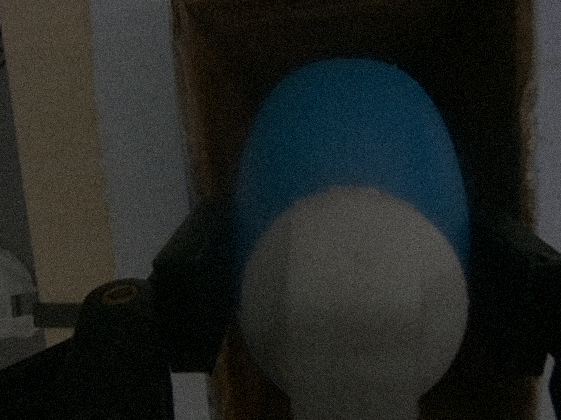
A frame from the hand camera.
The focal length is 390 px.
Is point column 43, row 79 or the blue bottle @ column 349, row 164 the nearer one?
blue bottle @ column 349, row 164
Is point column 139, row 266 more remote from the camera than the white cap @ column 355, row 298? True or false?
True.
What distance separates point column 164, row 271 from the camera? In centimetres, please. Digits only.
7.1
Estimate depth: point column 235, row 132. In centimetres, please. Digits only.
15.0
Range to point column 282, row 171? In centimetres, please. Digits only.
7.8
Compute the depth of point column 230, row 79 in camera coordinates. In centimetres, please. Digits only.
15.0
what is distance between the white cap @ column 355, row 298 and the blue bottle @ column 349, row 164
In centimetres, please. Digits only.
2.7
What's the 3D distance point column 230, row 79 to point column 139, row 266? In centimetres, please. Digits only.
20.4
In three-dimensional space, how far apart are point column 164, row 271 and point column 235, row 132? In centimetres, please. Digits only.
8.9
